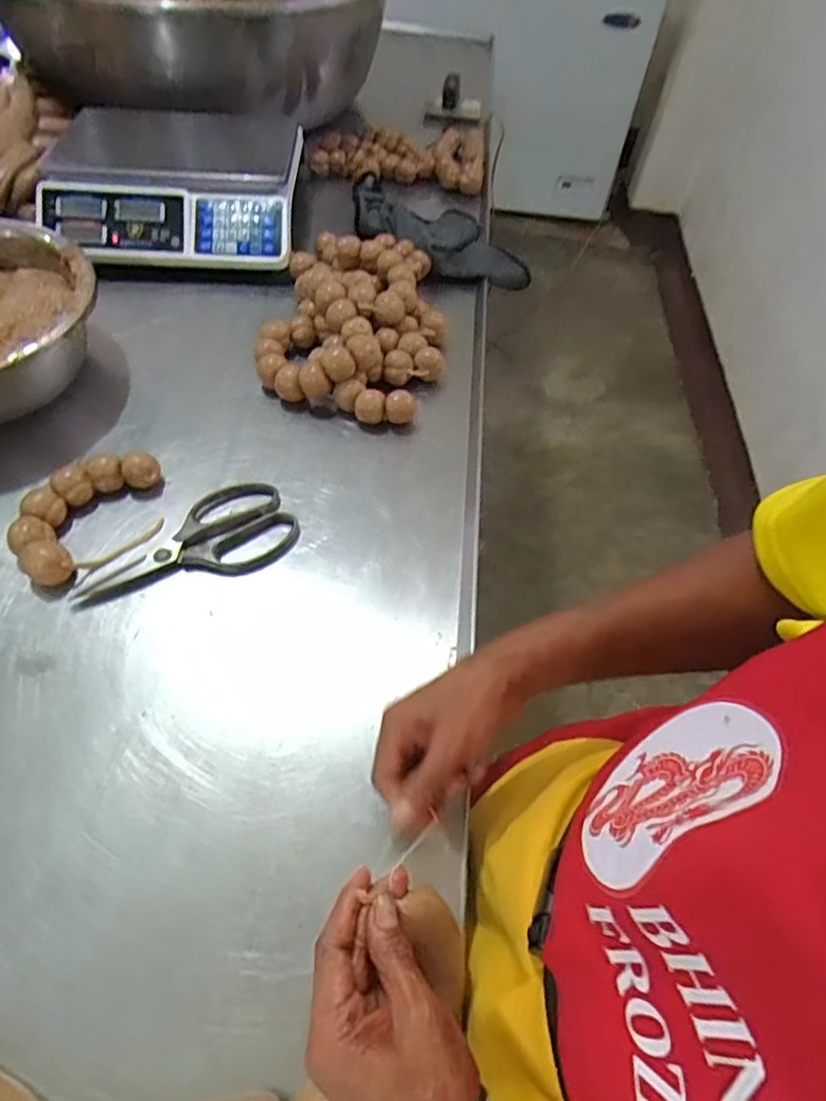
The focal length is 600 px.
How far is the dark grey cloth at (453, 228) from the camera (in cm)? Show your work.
Edge pixels: (354, 207), (531, 276)
True span across the line of sight ≈ 28.0 cm
Span in the image = √((531 − 354)² + (276 − 207)²) = 190 px
Depth = focal length × true span ÷ span in the image = 600 × 28.0 ÷ 190 = 88.4 cm
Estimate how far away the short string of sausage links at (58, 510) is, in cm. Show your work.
Edge pixels: (10, 552), (160, 465)
True span across the line of sight ≈ 16.5 cm
Span in the image = √((160 − 10)² + (552 − 465)²) = 173 px
Depth = focal length × true span ÷ span in the image = 600 × 16.5 ÷ 173 = 57.2 cm
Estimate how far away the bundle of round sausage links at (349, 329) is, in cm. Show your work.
Edge pixels: (354, 235), (355, 420)
True span across the line of sight ≈ 23.1 cm
Span in the image = √((355 − 354)² + (420 − 235)²) = 185 px
Depth = focal length × true span ÷ span in the image = 600 × 23.1 ÷ 185 = 74.9 cm
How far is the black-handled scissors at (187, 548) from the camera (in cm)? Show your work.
Edge pixels: (75, 588), (299, 537)
True span across the line of sight ≈ 21.5 cm
Span in the image = √((299 − 75)² + (588 − 537)²) = 230 px
Depth = focal length × true span ÷ span in the image = 600 × 21.5 ÷ 230 = 56.1 cm
